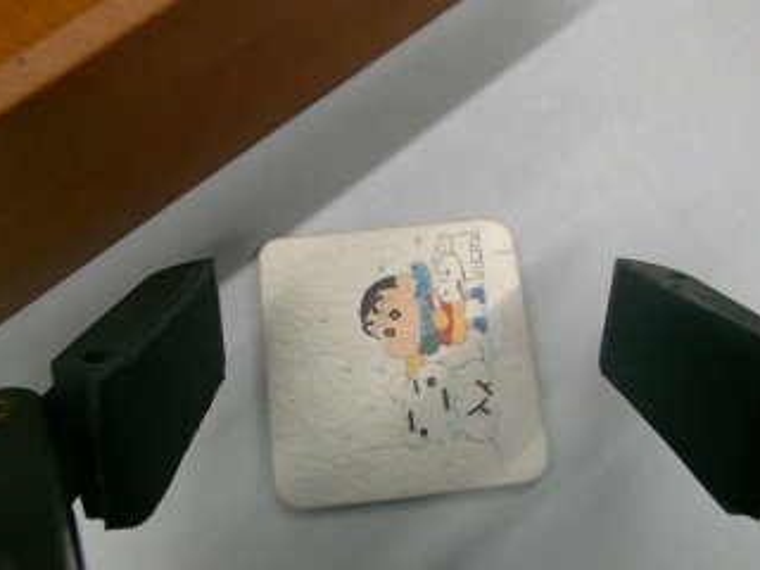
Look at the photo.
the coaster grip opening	5.6 cm
